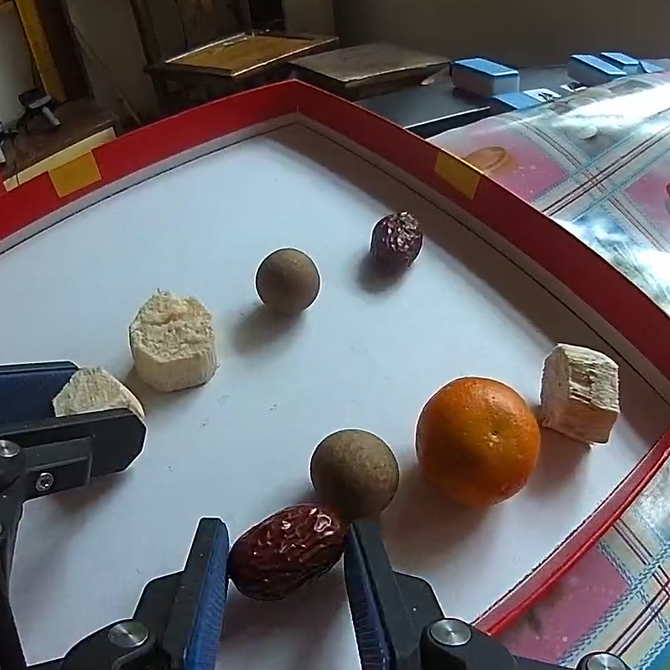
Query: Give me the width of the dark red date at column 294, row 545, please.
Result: 0.017 m
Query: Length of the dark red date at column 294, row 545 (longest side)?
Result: 0.029 m
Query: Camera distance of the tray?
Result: 0.232 m
